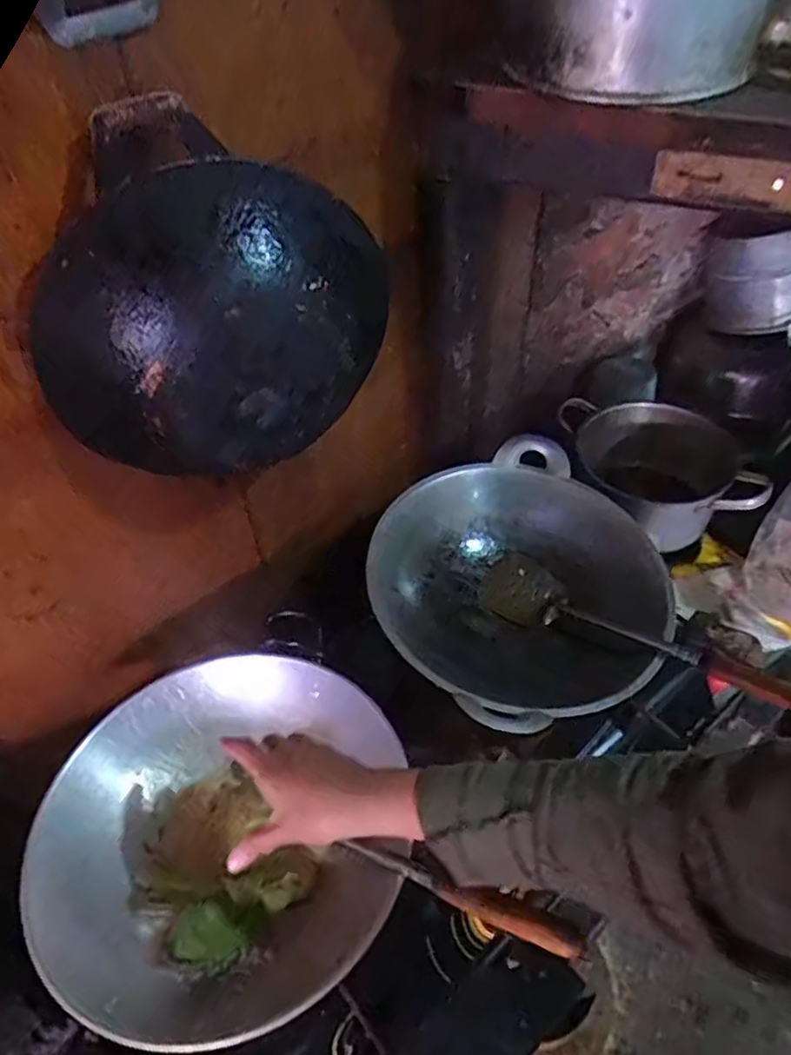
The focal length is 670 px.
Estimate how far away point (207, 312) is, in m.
0.486
